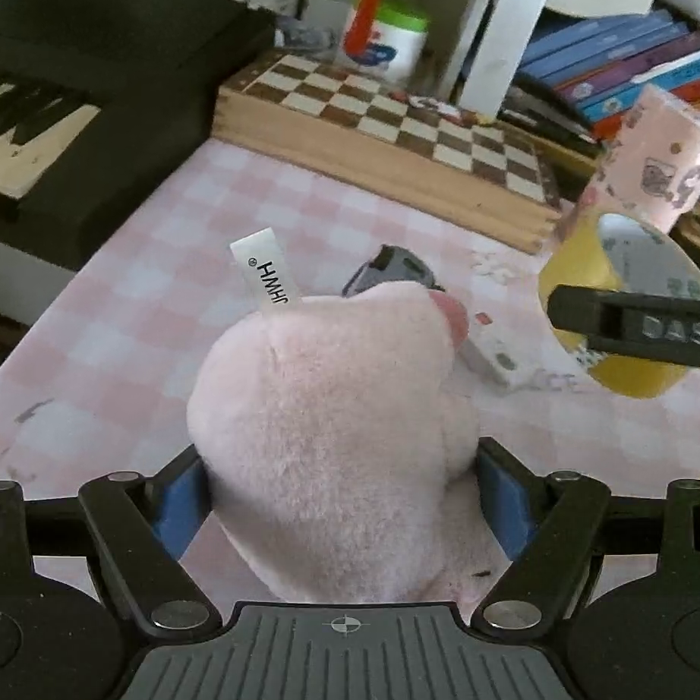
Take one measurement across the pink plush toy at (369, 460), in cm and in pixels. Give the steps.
Physical size: about 6.1 cm
Edges: (212, 488), (478, 441)
Apparent size = sqrt((478 - 212)^2 + (488 - 441)^2) = 270 px
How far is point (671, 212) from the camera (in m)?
0.41
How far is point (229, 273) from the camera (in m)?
0.32
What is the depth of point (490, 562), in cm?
11.4
